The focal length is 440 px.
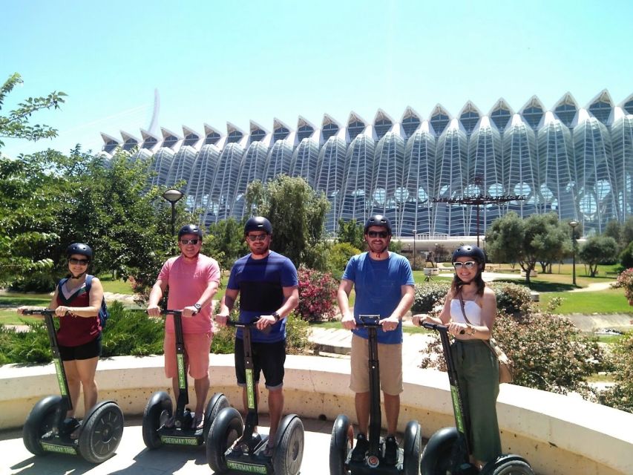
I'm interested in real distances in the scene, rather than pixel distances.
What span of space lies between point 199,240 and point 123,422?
1815mm

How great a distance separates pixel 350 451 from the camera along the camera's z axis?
321 cm

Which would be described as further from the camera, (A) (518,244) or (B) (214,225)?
(B) (214,225)

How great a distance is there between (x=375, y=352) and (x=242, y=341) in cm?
111

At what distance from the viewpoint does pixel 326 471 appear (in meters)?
3.52

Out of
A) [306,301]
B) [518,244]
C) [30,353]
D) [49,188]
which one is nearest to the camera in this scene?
[30,353]

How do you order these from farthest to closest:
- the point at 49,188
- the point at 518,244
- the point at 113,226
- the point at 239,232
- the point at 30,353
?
the point at 239,232, the point at 518,244, the point at 113,226, the point at 49,188, the point at 30,353

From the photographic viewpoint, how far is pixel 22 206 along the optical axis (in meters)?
6.64

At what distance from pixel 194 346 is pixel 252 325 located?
0.86 meters

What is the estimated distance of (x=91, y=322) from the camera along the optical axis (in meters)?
3.76

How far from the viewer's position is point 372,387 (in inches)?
120

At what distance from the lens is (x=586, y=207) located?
72.5 meters

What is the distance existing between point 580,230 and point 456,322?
2564 inches

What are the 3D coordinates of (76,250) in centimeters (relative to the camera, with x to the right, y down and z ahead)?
(-202, 11, 367)

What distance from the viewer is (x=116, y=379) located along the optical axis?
14.5 ft

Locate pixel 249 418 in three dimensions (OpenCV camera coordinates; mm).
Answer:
(-513, 1387, 3350)

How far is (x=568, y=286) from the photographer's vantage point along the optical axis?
28281 mm

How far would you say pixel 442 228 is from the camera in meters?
74.8

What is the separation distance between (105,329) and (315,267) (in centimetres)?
1667

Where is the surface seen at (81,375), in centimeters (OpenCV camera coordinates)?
(-202, 118, 375)

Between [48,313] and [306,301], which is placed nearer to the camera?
[48,313]

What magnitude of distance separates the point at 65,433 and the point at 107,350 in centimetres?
157

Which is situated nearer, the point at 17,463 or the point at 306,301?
the point at 17,463
